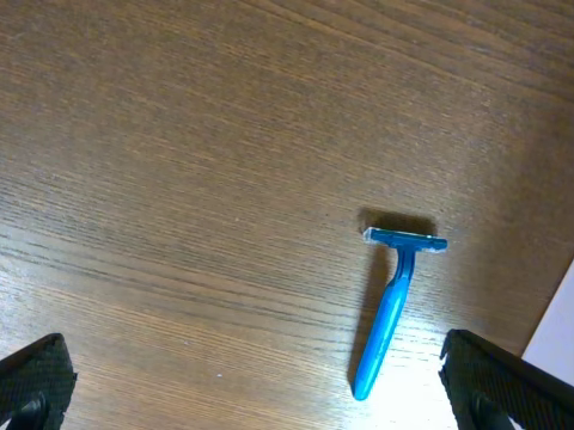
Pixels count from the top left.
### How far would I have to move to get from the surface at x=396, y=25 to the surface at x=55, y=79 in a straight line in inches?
~6.6 in

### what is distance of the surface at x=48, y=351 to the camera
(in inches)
~3.2 in

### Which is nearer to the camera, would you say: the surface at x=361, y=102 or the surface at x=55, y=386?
The surface at x=55, y=386

